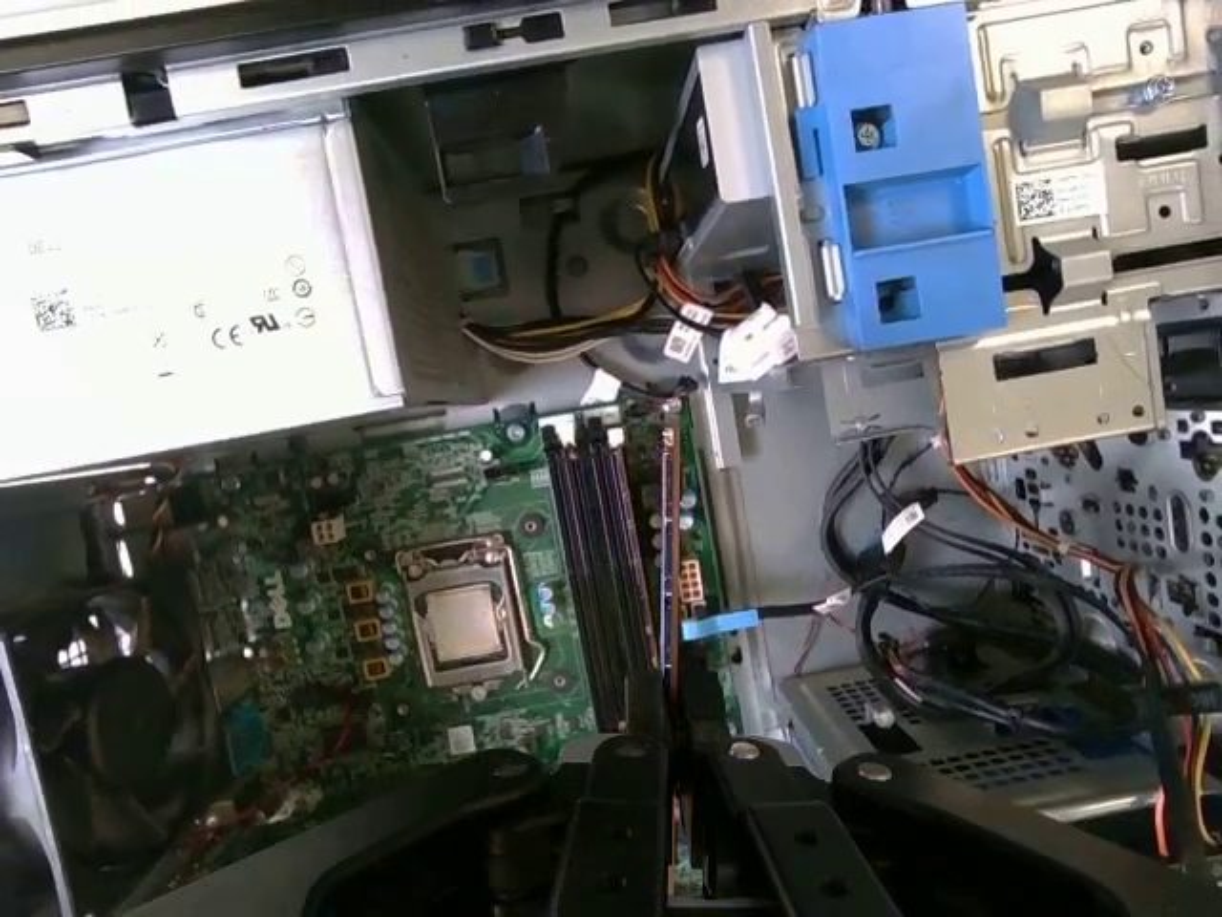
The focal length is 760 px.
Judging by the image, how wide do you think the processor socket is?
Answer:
around 2.0 inches
